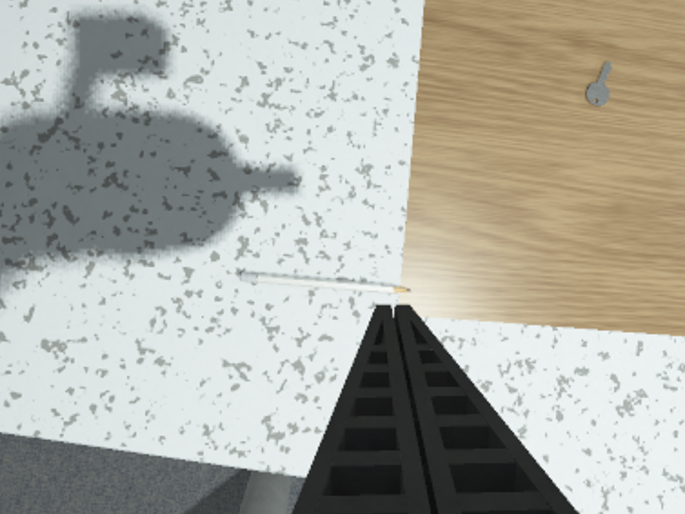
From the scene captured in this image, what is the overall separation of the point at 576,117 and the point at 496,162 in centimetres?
8.2

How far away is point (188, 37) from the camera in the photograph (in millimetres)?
381

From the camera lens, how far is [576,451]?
0.41m

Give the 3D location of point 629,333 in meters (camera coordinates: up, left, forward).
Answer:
(-0.062, -0.242, 0.406)

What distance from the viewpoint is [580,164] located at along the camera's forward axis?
1.303 feet

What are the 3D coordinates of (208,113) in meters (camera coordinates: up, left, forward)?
(0.117, 0.107, 0.385)

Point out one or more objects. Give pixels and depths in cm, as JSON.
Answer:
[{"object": "key", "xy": [598, 88], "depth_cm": 39.1}, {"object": "pencil", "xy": [320, 284], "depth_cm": 38.8}]

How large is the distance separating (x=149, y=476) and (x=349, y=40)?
1.14m

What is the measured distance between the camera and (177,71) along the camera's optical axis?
382 millimetres

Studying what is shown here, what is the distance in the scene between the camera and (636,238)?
1.320 ft

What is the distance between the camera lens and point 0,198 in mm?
383

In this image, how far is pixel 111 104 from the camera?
1.253 ft

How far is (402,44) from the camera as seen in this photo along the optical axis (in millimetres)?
387

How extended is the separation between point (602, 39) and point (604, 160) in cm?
10.8
